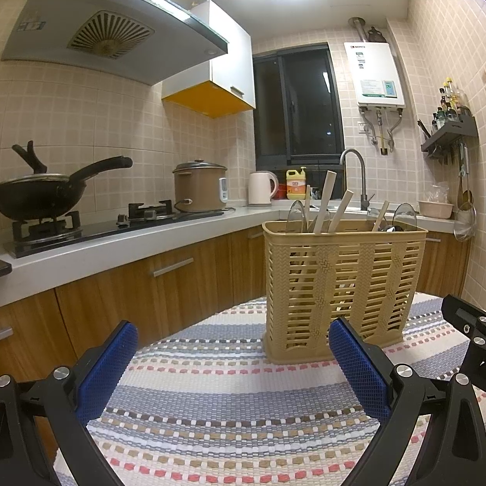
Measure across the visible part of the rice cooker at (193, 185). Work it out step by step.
Real size: about 29.8 cm
Endpoints: (174, 187), (226, 184)
Apparent size = sqrt((226 - 174)^2 + (187 - 184)^2) = 52 px
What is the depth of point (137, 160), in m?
1.190
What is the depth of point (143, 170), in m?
1.246
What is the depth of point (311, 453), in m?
0.133
